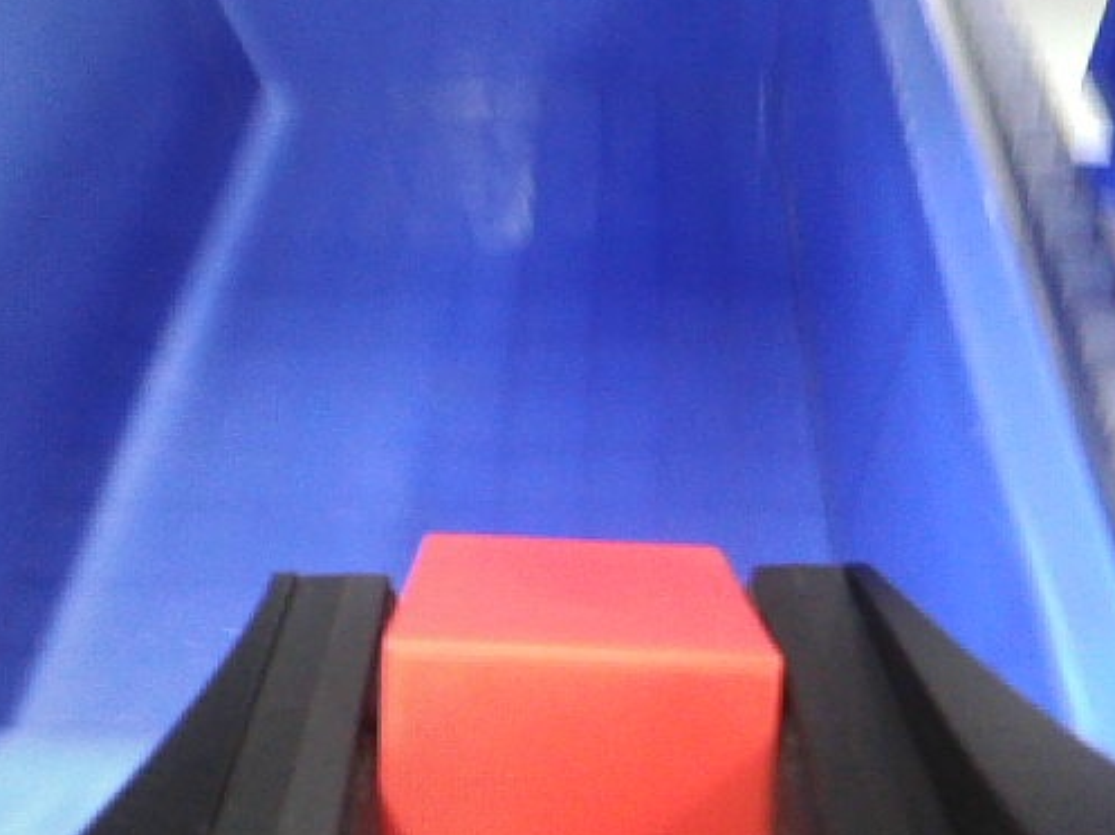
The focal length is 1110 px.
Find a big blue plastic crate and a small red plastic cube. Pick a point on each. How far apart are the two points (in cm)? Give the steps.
Big blue plastic crate: pixel (523, 245), depth ≈ 53.7 cm
Small red plastic cube: pixel (579, 717), depth ≈ 9.1 cm
Gap in the image plane ≈ 8.1 cm
Depth gap = 53.7 − 9.1 = 44.6 cm
Straight-line distance = √(gap in the image plane² + depth gap²) = √(8.1² + 44.6²) = 45.3 cm
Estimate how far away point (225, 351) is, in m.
0.501
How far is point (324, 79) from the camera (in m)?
0.623
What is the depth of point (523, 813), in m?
0.093
